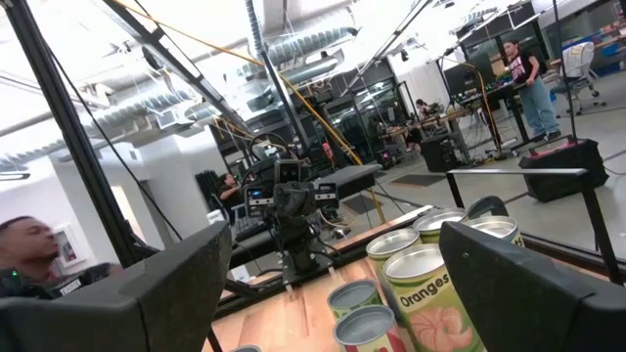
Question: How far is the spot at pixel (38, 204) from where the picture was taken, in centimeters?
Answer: 355.1 cm.

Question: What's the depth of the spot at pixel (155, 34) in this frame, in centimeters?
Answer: 299.8 cm.

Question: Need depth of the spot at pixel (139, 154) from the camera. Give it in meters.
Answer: 4.629 m.

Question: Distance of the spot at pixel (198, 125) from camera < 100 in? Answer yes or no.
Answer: No.

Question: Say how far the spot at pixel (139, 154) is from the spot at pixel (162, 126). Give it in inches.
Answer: 23.8 in.

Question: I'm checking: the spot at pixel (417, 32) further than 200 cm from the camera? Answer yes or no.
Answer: Yes.

